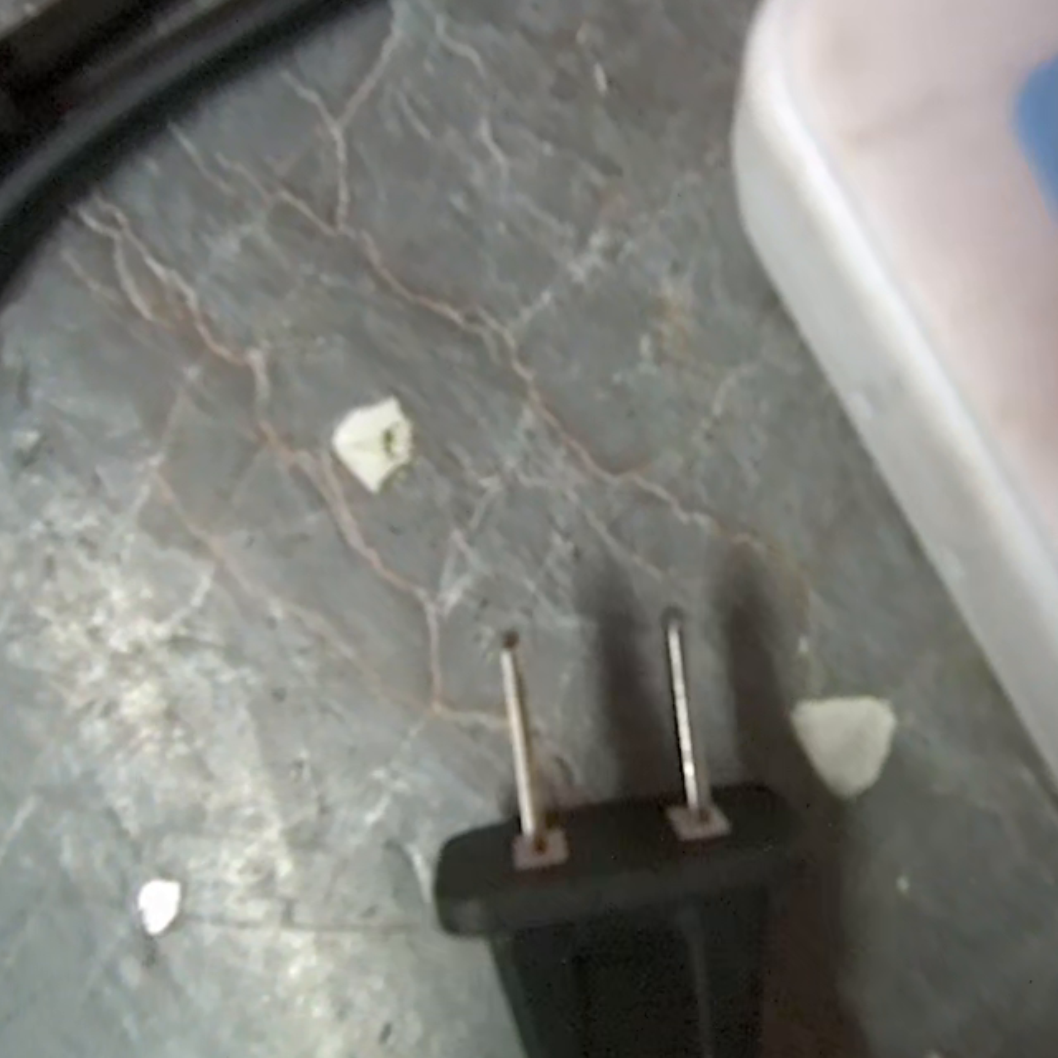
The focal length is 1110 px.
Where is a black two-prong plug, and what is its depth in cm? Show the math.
Position in the image: (612, 898)
Opposite edges: (433, 888), (763, 930)
Size in pixels = sqrt((763 - 433)**2 + (930 - 888)**2) = 333 px
True size ~ 2.5 cm
Distance = focal length * true size / size in pixels = 1110 * 2.5 / 333 = 8.3 cm
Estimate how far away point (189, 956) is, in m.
0.101
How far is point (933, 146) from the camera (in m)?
0.067
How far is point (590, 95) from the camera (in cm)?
9.8
